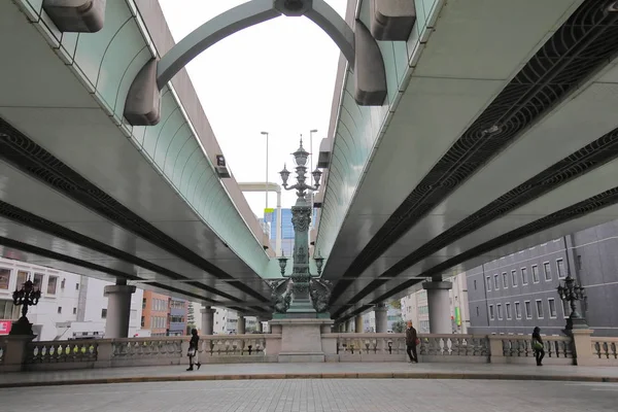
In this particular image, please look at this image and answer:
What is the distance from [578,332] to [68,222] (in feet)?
65.1

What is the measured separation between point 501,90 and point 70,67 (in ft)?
20.9

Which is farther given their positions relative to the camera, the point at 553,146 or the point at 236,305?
the point at 236,305

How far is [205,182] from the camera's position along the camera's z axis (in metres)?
16.3

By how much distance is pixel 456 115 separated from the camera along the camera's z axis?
824cm

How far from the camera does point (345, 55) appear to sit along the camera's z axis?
25.5 ft

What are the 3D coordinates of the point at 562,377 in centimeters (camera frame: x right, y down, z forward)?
(760, 514, 1369)

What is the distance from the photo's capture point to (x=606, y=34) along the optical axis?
612 centimetres

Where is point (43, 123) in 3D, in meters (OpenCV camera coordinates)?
(-4.78, -1.50, 8.24)

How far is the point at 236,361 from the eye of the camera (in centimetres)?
1767

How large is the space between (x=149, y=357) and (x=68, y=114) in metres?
13.2

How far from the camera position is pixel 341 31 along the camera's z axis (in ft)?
23.7

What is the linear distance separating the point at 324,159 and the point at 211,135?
3.93 m

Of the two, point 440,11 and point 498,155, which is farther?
point 498,155

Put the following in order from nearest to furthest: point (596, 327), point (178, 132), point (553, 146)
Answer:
point (553, 146) < point (178, 132) < point (596, 327)

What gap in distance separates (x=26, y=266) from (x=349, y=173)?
49676 millimetres

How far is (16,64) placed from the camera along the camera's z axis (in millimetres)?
6172

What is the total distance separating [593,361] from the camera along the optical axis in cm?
1780

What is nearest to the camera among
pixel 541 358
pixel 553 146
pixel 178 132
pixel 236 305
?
pixel 553 146

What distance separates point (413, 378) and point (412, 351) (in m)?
4.01

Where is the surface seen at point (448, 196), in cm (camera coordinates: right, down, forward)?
(429, -30, 1405)

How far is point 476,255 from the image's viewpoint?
25.4 meters

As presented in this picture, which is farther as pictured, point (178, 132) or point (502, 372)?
point (502, 372)
